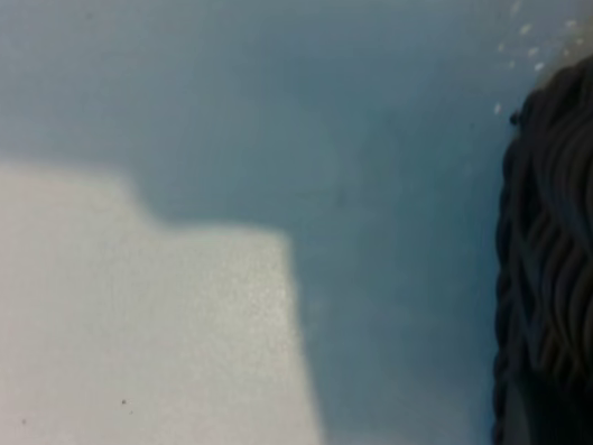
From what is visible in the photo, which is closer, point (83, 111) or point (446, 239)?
point (83, 111)

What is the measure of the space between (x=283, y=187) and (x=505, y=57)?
0.206 feet

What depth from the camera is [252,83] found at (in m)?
0.13

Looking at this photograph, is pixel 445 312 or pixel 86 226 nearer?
pixel 86 226

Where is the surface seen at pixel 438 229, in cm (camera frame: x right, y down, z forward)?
(3.7, 0.2, 15.0)

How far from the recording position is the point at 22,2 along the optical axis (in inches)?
4.53

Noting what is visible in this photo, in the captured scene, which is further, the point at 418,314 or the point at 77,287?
the point at 418,314

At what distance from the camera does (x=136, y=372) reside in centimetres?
14.4

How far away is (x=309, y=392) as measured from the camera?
0.16 m

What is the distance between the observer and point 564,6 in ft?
0.46

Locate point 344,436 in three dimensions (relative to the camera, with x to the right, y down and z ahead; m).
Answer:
(0.014, 0.060, 0.164)

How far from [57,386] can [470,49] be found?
126 mm

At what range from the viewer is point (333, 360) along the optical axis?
156 millimetres

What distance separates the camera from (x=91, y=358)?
0.14 meters

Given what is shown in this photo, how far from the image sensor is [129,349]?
14.2 centimetres

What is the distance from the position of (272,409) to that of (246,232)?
2.01 inches

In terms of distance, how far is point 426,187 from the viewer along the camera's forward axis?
146 millimetres

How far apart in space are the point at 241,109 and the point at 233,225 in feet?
0.09

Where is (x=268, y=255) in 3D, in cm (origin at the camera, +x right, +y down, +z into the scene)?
(-0.7, 0.8, 14.2)

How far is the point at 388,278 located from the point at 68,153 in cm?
8.2
